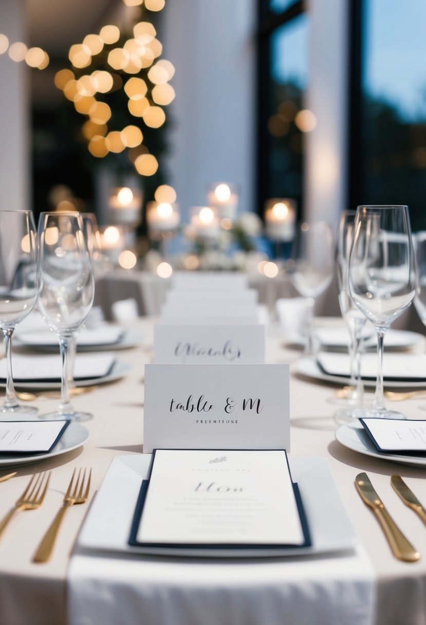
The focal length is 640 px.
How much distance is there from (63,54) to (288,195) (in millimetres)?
7503

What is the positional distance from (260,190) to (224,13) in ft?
5.75

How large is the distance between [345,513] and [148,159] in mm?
6215

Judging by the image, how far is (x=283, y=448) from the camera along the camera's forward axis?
0.74m

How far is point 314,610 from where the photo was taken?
0.49m

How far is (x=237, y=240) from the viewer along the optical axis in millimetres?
3857

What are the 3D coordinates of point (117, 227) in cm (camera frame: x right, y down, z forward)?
(-55, -49, 365)

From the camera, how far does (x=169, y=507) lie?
1.88ft

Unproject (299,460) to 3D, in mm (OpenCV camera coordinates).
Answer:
(93, 159, 684)

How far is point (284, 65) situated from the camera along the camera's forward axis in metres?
5.91

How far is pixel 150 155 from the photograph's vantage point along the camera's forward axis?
21.2 ft

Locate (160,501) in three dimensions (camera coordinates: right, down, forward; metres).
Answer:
(-0.05, 0.17, 0.59)

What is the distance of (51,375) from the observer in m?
1.13

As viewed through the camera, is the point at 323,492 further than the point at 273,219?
No

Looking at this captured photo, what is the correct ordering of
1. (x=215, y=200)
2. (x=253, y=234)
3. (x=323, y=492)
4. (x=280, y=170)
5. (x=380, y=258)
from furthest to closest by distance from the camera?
1. (x=280, y=170)
2. (x=253, y=234)
3. (x=215, y=200)
4. (x=380, y=258)
5. (x=323, y=492)

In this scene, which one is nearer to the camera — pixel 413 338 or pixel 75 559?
pixel 75 559

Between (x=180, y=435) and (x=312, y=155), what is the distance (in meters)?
4.16

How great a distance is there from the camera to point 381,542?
1.80ft

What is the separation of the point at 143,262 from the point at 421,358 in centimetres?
305

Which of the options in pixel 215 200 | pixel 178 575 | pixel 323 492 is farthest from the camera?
pixel 215 200

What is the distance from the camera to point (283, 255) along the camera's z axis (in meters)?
6.13

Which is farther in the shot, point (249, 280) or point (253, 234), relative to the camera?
point (253, 234)

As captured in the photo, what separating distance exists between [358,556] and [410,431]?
0.99 ft
